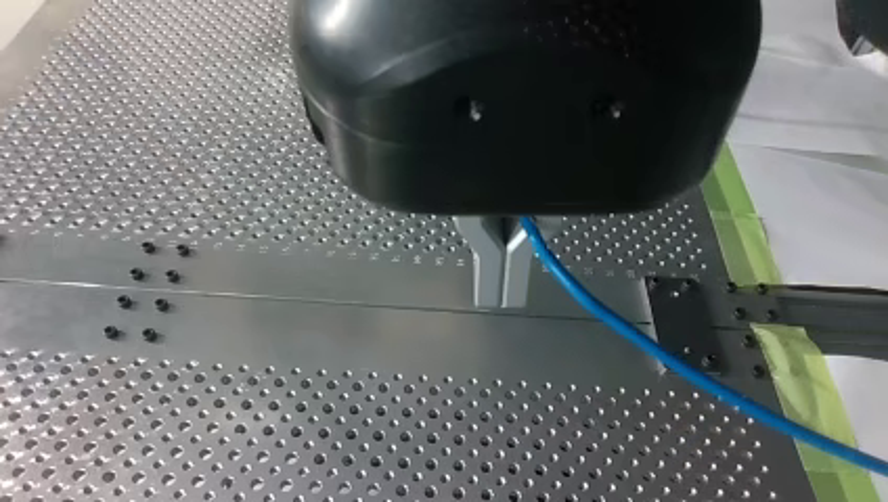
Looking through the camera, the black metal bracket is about 57 centimetres away.
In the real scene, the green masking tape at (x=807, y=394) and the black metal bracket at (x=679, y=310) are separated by 12 centimetres, point to point.
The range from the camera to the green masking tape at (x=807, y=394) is 52 centimetres.
